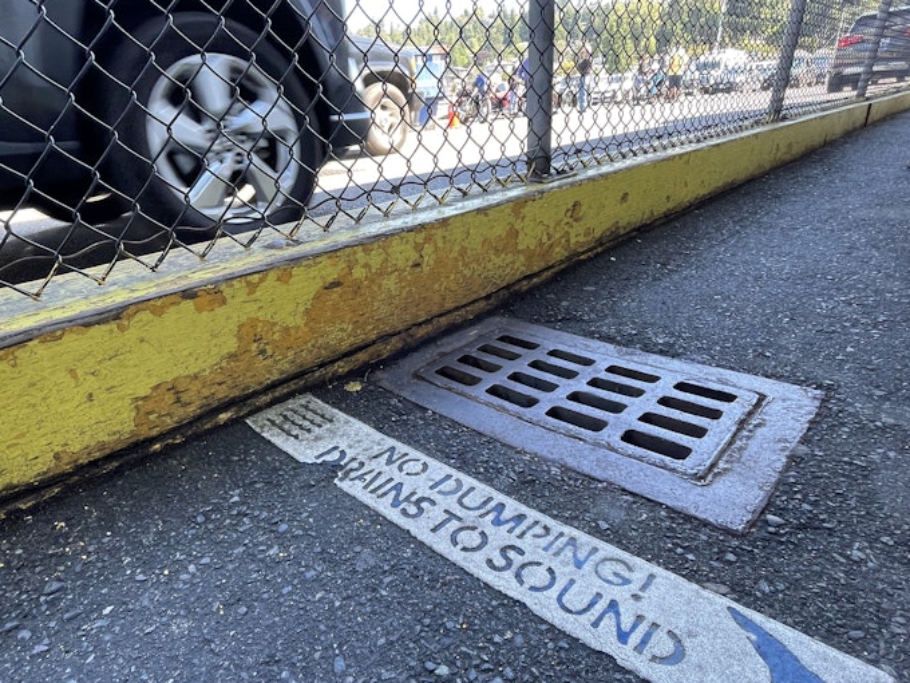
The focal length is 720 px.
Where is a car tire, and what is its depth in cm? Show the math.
Position in the image: (206, 126)
Opposite edges: (118, 46), (303, 212)
Size in pixels = √((303 - 118)² + (212 - 46)²) = 249 px
Real size ≈ 68.0 cm
Distance = focal length · real size / size in pixels = 720 · 68.0 / 249 = 196.6 cm
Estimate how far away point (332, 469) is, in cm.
146.3
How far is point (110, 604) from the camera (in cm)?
120.4
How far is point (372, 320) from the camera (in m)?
1.75
